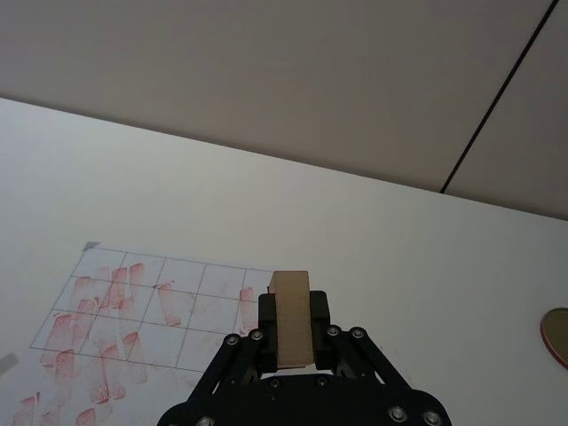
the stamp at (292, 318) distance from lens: 16.2 centimeters
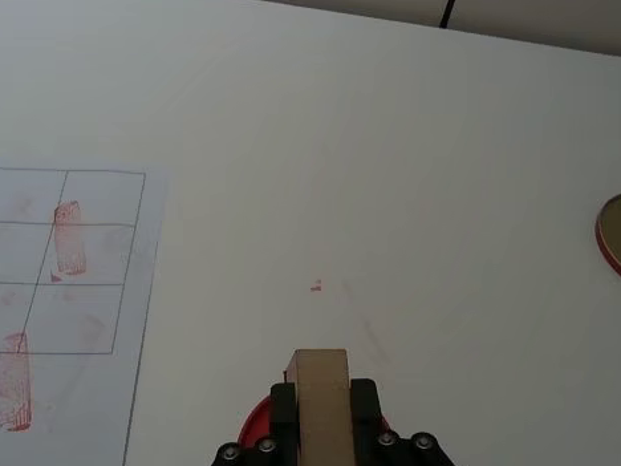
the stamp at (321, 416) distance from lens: 16.3 centimeters
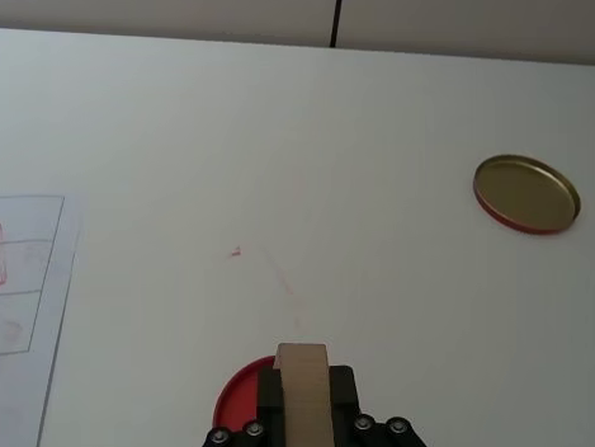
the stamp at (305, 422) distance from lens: 15.6 centimeters
